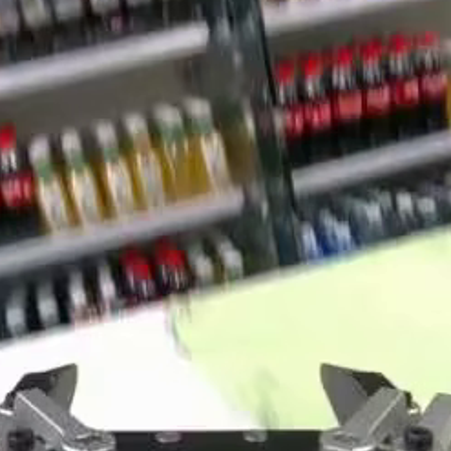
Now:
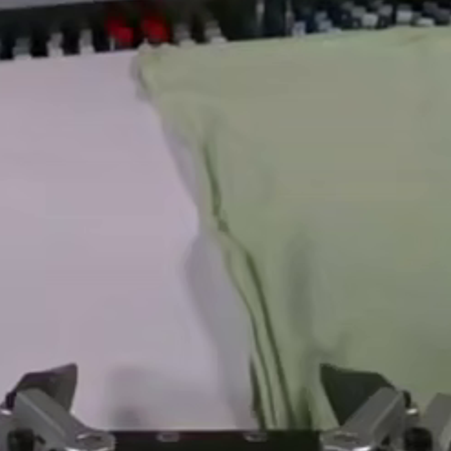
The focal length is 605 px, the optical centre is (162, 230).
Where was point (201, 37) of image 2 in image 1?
[215, 255]
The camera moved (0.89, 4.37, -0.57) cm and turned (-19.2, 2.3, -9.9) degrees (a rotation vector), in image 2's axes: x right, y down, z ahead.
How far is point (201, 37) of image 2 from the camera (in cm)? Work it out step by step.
Same point in image 1: (215, 255)
Lens distortion: small
Without the rotation = (215, 255) rotated by (19.2, -2.3, 9.9) degrees = (205, 55)
Parallax in y = 55 - 37 = 18 px
Pixels from centre = 55 - 230 = -175 px
Depth = (focal length × move down - pixels from centre × move ahead) / parallax = (605 × 4.37 - (-175) × (-0.57)) / 18 = (2643.85 - 99.75) / 18 = 2544.1 / 18 = 141.3 cm
